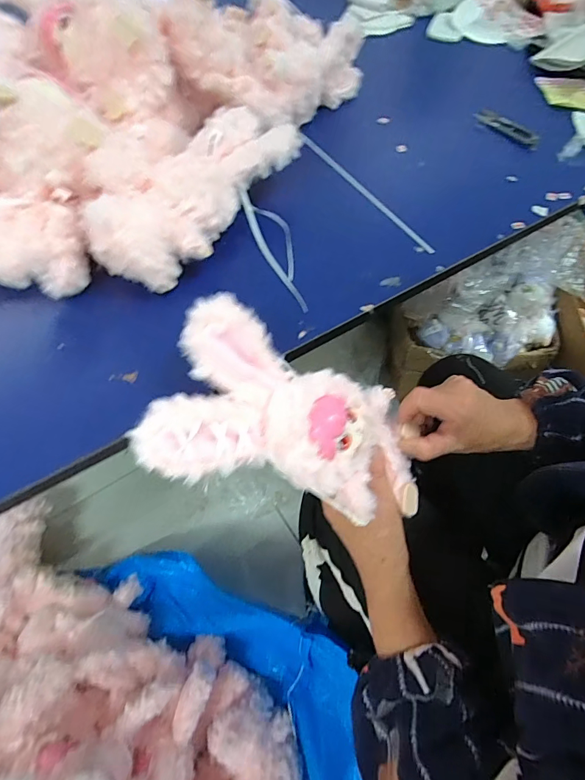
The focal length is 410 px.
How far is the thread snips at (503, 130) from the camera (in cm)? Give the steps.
Edges: (477, 113), (535, 146)
Physical size ≈ 9.0 cm
Size in the image = √((535 − 477)² + (146 − 113)²) = 67 px
Distance = focal length × physical size ÷ size in the image = 410 × 9.0 ÷ 67 = 55.1 cm
